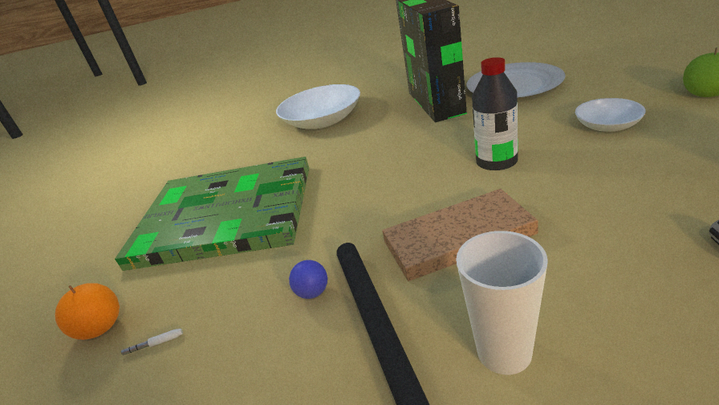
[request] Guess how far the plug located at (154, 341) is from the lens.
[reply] In this image, the depth of the plug located at (154, 341) is roughly 50.1cm.
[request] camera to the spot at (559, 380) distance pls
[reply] The z-distance from the camera to the spot at (559, 380) is 38.1cm.
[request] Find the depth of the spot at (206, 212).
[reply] In camera coordinates, the spot at (206, 212) has a depth of 67.7cm.
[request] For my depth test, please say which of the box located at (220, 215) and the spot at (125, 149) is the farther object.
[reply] Out of the box located at (220, 215) and the spot at (125, 149), the one further from the camera is the spot at (125, 149).
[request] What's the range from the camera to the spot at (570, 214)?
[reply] The spot at (570, 214) is at a depth of 54.9cm.
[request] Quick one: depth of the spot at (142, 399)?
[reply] The picture puts the spot at (142, 399) at a depth of 45.0cm.
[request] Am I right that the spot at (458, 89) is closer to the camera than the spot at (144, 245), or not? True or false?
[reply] False.
